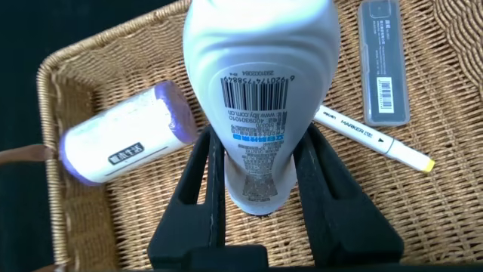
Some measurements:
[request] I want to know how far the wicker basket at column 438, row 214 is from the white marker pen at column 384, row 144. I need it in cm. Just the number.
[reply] 7.6
